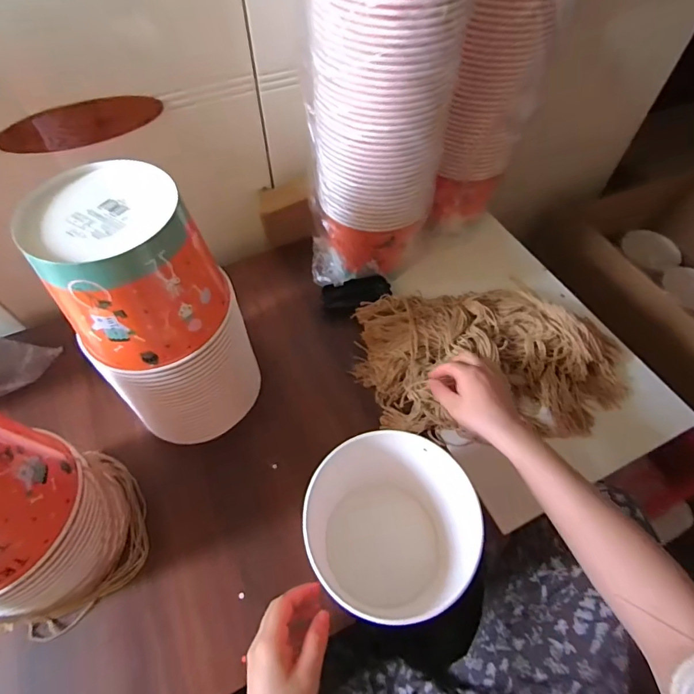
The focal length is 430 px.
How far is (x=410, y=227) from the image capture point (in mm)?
646

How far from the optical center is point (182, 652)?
0.44 meters

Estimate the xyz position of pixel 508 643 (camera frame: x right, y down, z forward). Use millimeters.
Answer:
(194, 356, 514)

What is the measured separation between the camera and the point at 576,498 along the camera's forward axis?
0.40 m

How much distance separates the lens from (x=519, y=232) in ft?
3.88

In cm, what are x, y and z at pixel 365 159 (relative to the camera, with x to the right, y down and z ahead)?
(2.3, -23.4, 53.3)

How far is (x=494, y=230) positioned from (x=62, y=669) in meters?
0.85

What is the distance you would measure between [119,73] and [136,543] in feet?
2.75

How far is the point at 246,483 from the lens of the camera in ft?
1.80

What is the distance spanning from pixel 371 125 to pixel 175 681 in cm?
62.4

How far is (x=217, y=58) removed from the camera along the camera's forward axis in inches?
34.31

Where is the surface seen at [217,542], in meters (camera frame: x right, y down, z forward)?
(-0.154, 0.232, 0.507)

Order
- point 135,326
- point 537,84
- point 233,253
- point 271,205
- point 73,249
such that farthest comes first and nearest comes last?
point 233,253 → point 271,205 → point 537,84 → point 135,326 → point 73,249

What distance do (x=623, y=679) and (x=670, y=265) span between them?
49.81 inches

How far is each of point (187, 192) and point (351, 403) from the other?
0.60 metres

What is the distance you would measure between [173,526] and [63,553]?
0.403 feet

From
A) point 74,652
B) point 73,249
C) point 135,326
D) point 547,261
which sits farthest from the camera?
point 547,261

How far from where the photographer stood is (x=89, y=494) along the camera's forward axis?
0.44 m

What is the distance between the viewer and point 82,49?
76.4 cm

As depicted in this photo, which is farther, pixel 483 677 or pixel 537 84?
pixel 537 84

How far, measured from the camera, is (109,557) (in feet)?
1.56

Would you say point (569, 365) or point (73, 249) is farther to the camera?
point (569, 365)

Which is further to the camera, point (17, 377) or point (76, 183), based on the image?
point (17, 377)
